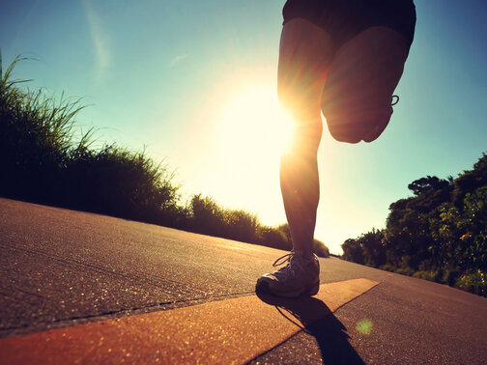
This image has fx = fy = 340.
Depth of the black shorts at column 352, row 9 from the viewer?
=> 97.1 cm from the camera.
Depth of the white running shoe at column 292, row 276 from the viewer?
=> 89.4 cm from the camera.
Depth of the point at column 360, row 35 from the viewer?
=> 99.1 cm from the camera.
Depth of the point at column 335, row 85 from the viewer?
=> 103.1 cm from the camera.
Depth of the point at column 302, row 17 from the viewer?
=> 98.5 cm from the camera.
